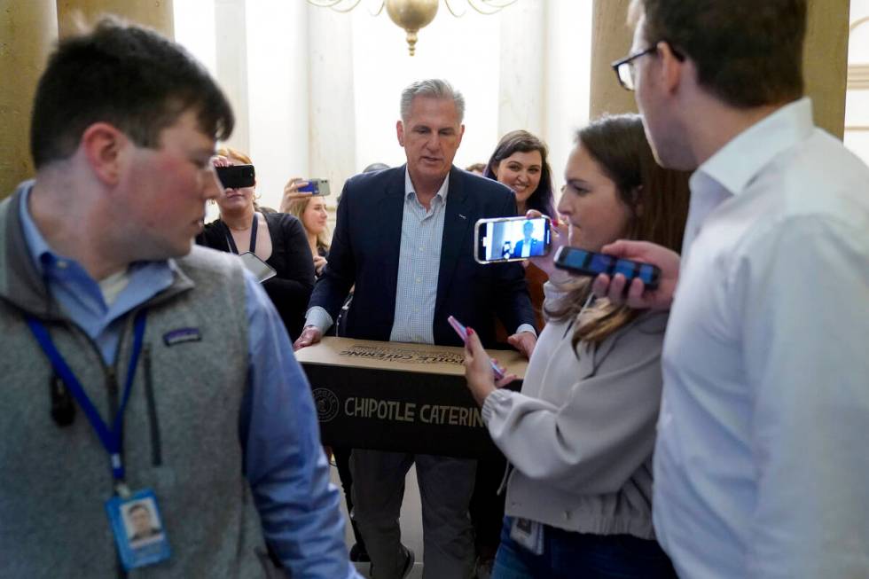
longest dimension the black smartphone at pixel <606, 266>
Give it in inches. approximately 5.9 inches
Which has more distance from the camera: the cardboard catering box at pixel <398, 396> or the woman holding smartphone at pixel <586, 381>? the cardboard catering box
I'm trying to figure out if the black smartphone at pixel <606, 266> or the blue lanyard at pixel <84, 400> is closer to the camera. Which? the blue lanyard
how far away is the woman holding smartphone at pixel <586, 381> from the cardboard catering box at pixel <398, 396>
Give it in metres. approximately 0.677 metres
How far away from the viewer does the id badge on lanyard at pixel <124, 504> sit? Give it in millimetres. approximately 1550 millimetres
